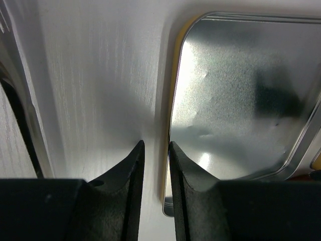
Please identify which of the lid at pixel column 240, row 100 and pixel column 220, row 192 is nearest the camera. pixel column 220, row 192
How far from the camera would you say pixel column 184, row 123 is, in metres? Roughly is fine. 0.16
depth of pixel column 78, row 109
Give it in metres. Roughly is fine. 0.12
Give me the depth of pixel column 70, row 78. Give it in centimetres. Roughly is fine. 11
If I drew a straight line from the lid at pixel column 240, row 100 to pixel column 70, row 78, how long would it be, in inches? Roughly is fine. 5
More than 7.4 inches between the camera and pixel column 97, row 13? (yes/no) No
